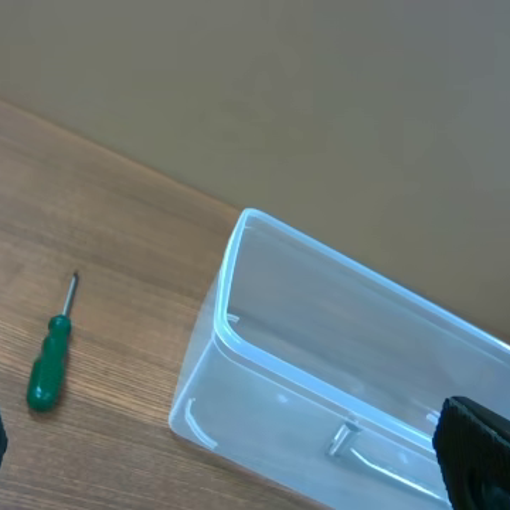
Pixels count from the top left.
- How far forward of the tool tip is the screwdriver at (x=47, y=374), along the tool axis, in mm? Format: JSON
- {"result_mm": 141}
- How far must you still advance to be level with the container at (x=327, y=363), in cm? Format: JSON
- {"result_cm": 28.2}
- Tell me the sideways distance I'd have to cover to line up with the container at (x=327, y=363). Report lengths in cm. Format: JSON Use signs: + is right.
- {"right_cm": 9.9}
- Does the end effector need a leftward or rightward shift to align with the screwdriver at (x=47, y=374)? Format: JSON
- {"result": "left"}
